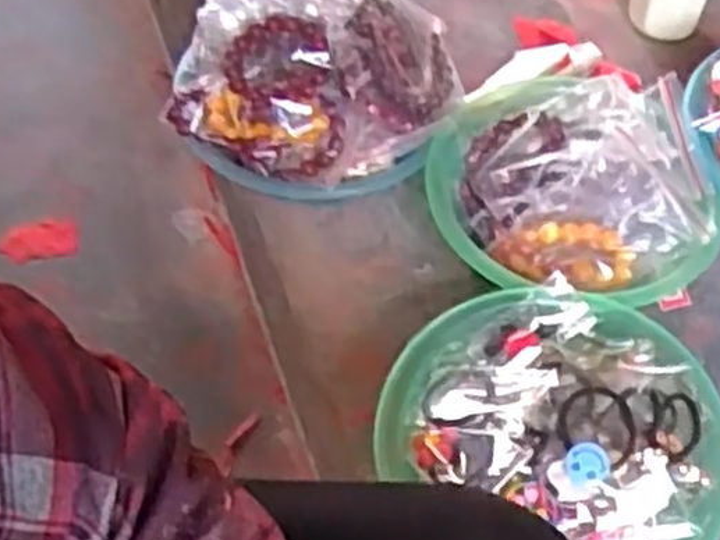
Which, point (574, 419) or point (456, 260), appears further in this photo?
point (456, 260)

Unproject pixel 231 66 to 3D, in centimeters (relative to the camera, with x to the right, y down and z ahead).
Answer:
(-10.5, -16.8, 84.6)

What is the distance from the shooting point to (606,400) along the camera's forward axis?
67.1 cm

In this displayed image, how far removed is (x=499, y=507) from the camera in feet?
1.425

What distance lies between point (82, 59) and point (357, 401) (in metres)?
0.739

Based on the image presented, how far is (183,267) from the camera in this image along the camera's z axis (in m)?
1.097

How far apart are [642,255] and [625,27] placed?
1.115 ft

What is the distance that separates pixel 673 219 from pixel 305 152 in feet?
0.983

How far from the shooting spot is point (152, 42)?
1298 mm

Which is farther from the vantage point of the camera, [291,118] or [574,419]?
[291,118]

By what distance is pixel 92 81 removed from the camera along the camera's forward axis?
126.0 centimetres

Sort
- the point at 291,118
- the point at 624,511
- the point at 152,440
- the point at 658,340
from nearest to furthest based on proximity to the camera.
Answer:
the point at 152,440, the point at 624,511, the point at 658,340, the point at 291,118

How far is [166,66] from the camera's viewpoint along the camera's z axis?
1.267 metres

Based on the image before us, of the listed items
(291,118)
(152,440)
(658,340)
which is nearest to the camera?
(152,440)

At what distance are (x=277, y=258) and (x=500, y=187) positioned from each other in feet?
0.655

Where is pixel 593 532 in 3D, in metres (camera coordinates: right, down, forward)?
(0.150, 0.168, 0.624)

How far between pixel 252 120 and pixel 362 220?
0.427ft

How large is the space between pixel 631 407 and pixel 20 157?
832mm

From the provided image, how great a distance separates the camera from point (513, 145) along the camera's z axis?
84.1cm

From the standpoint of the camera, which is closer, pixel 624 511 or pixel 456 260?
pixel 624 511

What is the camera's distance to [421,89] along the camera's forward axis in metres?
0.797

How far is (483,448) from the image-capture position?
656 millimetres

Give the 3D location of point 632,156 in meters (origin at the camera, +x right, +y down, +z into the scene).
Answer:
(0.219, -0.090, 0.796)
